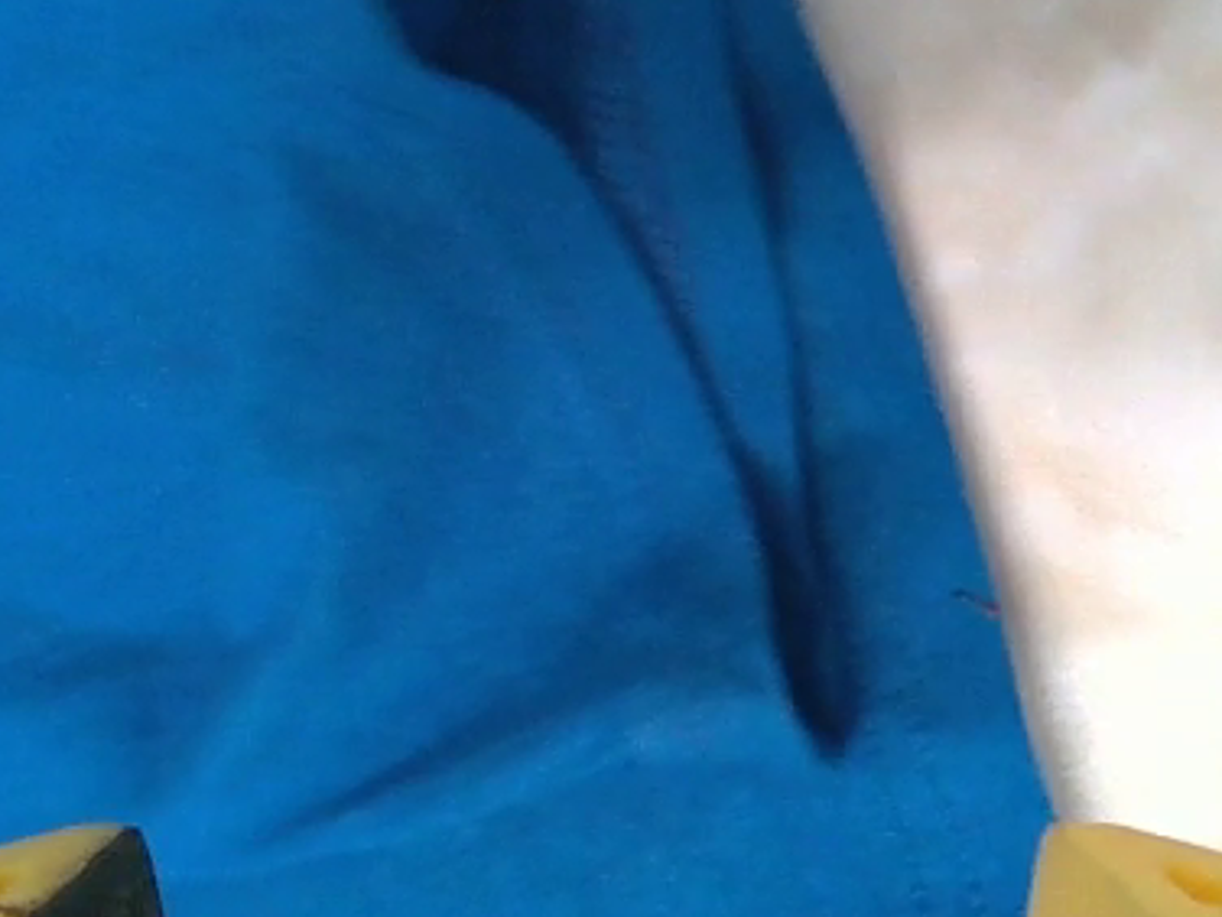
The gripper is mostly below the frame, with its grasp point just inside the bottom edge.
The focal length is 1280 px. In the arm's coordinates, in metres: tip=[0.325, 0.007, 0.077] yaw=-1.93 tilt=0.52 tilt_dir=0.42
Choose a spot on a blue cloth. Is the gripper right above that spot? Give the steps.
Blue cloth: at (229, 326)
Spot straight below the gripper: (784, 665)
Offset right in the picture ≈ -0.075 m
Offset up in the picture ≈ 0.039 m
Picture right, in the arm's axes = (cos(yaw), sin(yaw)) = (cos(-1.93), sin(-1.93)) = (-0.352, -0.936)
Picture up, in the arm's axes = (-sin(yaw), cos(yaw)) = (0.936, -0.352)
Move = offset right · picture right + offset up · picture up = -0.075 · (-0.352, -0.936) + 0.039 · (0.936, -0.352) = (0.063, 0.056) m
Goal = tip + move = (0.325, 0.007) + (0.063, 0.056) = (0.388, 0.063) m
Length of the move = √(0.063² + 0.056²) = 0.084 m
Lined up (within 0.02 m)? 0.084 ≥ 0.02, so no
